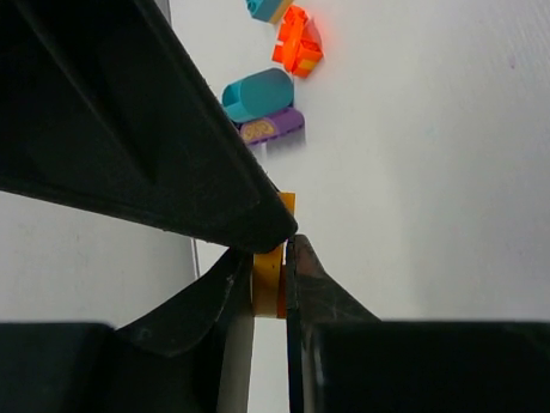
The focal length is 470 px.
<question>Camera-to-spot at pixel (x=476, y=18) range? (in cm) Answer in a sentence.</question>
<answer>It's 28.7 cm away.</answer>
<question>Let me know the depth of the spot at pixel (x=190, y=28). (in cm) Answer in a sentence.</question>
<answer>It's about 62.8 cm away.</answer>
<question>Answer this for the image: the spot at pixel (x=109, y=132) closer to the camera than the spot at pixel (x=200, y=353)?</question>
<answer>No</answer>
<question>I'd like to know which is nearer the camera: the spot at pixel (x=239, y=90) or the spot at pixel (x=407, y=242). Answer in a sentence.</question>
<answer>I'd say the spot at pixel (x=407, y=242).</answer>
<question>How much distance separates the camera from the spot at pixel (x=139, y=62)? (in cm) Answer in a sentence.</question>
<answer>It's about 10.6 cm away.</answer>
